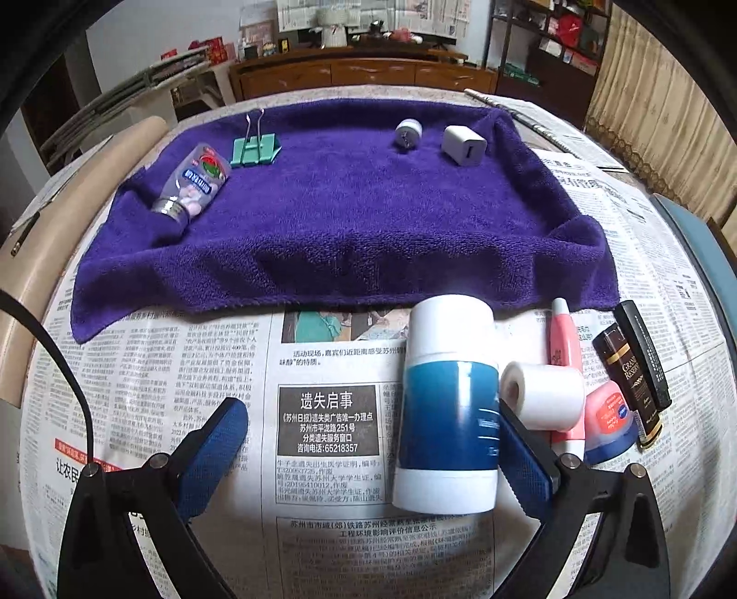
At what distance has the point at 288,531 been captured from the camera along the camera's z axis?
8.5 cm

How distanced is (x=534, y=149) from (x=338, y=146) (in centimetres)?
22.1

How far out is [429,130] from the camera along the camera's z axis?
8.78 inches

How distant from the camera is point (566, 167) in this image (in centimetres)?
21.9

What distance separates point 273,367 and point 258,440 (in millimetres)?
33

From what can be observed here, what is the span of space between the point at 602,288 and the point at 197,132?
37.6 centimetres

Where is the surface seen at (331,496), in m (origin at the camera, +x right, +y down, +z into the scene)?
(-0.012, 0.067, 0.093)

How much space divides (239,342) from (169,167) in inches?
7.68

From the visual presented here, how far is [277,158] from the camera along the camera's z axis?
20.3 centimetres

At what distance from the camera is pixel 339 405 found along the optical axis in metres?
0.11

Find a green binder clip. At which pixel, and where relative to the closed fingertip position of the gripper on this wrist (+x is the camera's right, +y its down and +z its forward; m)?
(256, 150), offset (-0.090, -0.178, 0.065)

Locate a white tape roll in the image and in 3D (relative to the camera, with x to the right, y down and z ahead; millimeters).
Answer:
(544, 396), at (65, 27, 84)

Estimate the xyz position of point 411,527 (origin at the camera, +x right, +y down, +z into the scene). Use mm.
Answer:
(18, 79, 86)

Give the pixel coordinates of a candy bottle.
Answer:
(194, 184)

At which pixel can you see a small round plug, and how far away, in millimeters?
[408,134], 196 millimeters

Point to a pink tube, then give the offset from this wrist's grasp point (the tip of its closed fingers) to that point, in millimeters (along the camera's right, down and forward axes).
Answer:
(565, 341), offset (95, -25, -23)

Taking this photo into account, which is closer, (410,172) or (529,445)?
(529,445)

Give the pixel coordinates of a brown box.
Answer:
[629,373]

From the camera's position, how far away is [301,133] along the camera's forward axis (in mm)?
226

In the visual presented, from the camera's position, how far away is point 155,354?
0.12m

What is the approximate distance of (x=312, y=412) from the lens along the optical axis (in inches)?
4.34

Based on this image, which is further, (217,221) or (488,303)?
(217,221)

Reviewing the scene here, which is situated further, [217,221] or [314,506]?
[217,221]
